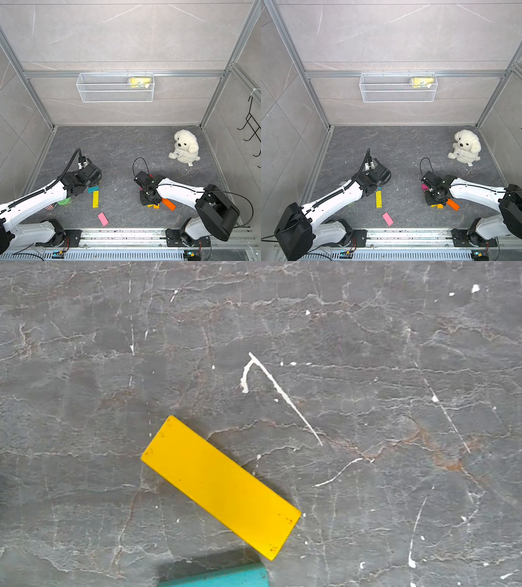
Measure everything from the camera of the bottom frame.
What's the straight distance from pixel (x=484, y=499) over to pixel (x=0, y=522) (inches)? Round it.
11in

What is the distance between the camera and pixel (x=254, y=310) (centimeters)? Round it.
23cm

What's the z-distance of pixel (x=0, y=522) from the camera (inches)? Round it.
7in

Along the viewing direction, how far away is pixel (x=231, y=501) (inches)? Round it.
8in

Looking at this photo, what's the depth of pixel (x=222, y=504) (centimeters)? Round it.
19cm

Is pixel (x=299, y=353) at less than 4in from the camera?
Nope

